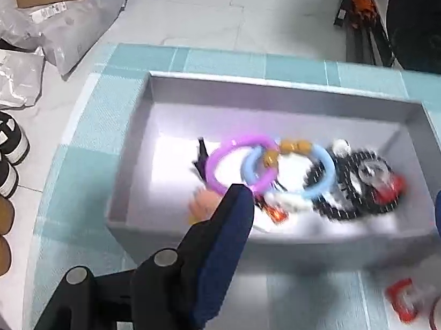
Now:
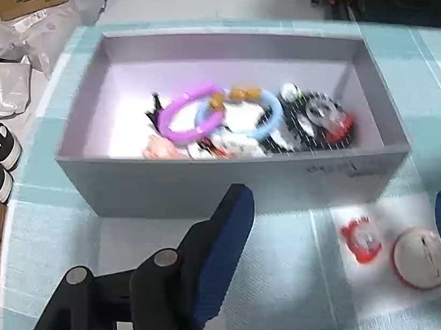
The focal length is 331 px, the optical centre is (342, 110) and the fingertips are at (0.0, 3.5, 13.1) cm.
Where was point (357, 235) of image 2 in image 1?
[400, 296]
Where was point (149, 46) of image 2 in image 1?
[198, 90]
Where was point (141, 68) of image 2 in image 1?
[187, 110]
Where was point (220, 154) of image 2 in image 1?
[272, 212]
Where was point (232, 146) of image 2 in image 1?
[285, 206]
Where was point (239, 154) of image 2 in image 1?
[293, 214]
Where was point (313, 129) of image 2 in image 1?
[362, 187]
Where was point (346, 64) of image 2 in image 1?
[399, 125]
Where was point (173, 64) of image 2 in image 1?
[222, 110]
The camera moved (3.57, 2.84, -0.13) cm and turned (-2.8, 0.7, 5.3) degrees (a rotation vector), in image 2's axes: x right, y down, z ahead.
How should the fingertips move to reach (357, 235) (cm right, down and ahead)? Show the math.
Match in image 1: (400, 296)
Lens distortion: too large to triangulate
Depth ≈ 17.8 cm
Right of the camera ≈ 0.8 cm
Down from the camera ≈ 7.1 cm
Offset = (right, down, depth) − fingertips = (0.8, 7.1, 17.8) − (0.0, 3.5, 13.1) = (0.8, 3.6, 4.7) cm
Between the fingers? no
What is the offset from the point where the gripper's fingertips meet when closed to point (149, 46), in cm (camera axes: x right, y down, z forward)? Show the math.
Match in image 1: (198, 90)
Lens distortion: too large to triangulate
Depth ≈ 18.4 cm
Right of the camera ≈ -12.4 cm
Down from the camera ≈ -4.1 cm
Offset = (right, down, depth) − fingertips = (-12.4, -4.1, 18.4) − (0.0, 3.5, 13.1) = (-12.4, -7.6, 5.3) cm
Between the fingers? no
